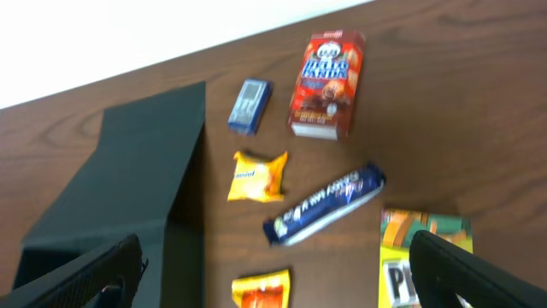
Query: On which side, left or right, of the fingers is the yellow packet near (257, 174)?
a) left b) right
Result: a
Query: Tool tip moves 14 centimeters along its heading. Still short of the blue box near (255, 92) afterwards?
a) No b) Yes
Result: b
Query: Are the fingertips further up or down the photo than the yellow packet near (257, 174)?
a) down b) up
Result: a
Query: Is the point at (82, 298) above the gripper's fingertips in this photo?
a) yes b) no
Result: b
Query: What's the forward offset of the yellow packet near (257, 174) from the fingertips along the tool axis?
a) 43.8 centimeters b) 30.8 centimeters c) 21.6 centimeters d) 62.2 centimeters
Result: c
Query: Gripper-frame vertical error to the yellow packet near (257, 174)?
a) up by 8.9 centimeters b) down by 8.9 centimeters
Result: b
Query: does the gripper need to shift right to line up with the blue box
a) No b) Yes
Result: a
